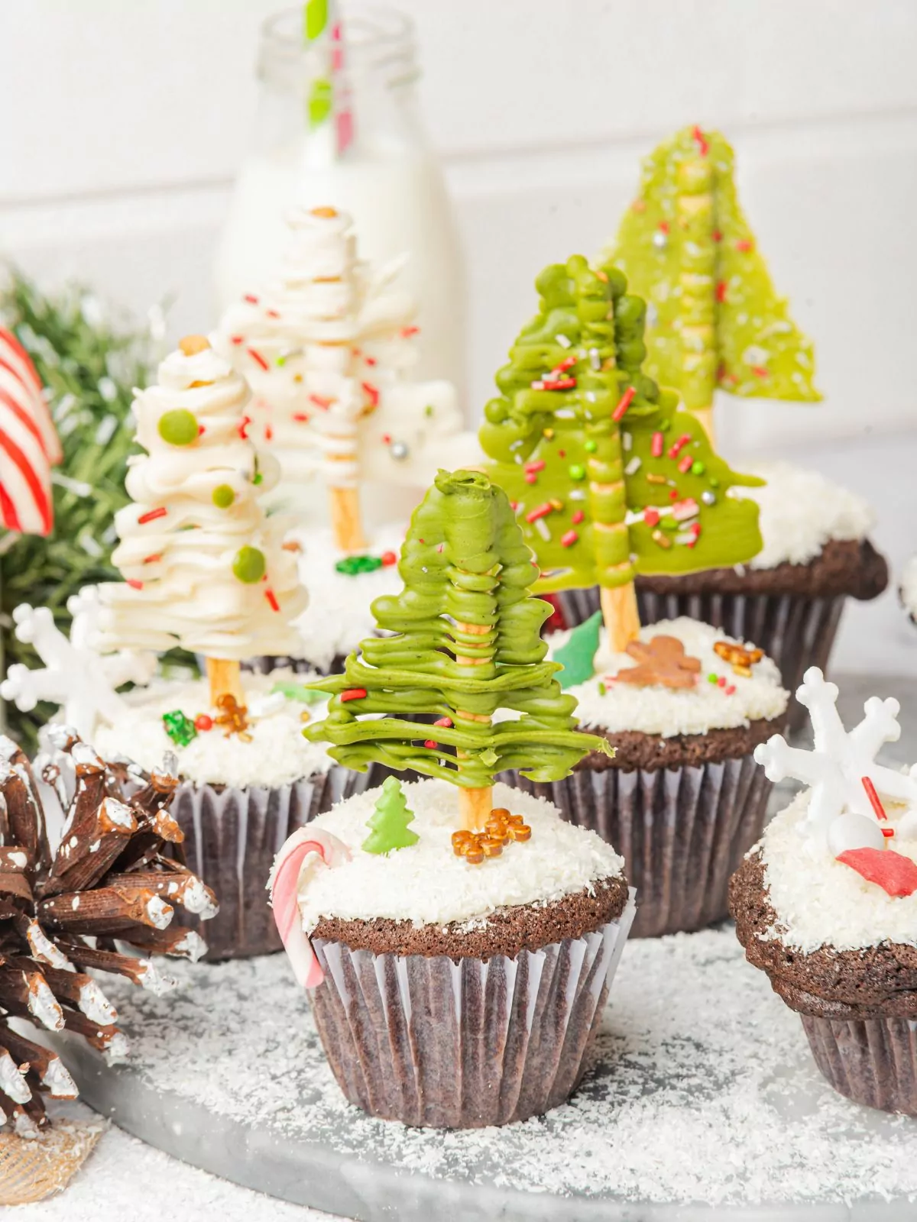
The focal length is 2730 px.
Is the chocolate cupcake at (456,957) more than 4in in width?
no
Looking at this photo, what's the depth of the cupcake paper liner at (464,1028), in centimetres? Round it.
The camera is 57cm from the cupcake paper liner at (464,1028).
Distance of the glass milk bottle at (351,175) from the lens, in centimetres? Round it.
79cm.
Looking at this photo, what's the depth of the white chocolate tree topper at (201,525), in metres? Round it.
Looks like 0.63m.
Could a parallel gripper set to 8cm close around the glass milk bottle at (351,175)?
yes
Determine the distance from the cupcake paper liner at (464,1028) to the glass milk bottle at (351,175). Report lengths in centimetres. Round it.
Estimated: 31cm.
